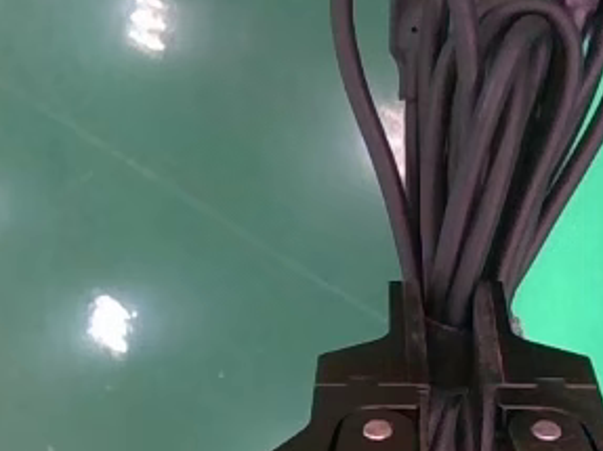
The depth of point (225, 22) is 0.566 metres.
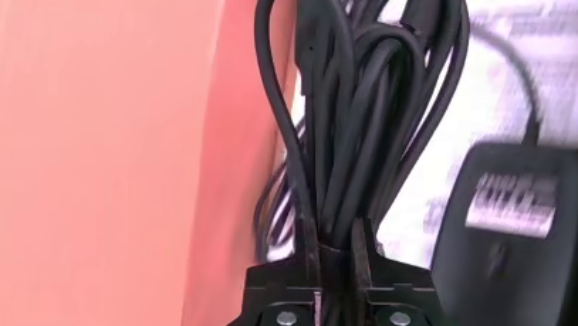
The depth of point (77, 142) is 0.344 metres.
